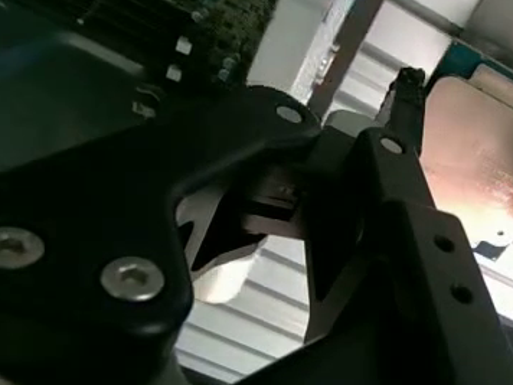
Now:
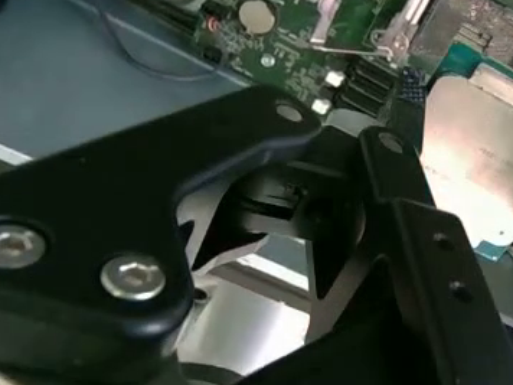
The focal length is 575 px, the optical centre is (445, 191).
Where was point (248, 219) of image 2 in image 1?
on the gripper
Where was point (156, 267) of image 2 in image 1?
on the gripper
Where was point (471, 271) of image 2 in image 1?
on the gripper
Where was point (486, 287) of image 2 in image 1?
on the gripper
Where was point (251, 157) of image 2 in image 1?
on the gripper
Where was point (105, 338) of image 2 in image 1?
on the gripper
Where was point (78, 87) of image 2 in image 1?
out of view
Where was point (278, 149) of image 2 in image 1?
on the gripper
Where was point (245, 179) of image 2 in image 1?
on the gripper
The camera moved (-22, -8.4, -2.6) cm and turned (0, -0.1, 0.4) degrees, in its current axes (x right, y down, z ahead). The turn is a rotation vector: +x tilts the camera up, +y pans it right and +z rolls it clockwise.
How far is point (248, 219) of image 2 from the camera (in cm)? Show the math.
Match in image 1: it moves with the camera, so can't triangulate
Depth by eye ~ 10.0 cm
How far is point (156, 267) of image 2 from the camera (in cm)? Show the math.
Match in image 1: it moves with the camera, so can't triangulate
Depth by eye ~ 6.5 cm
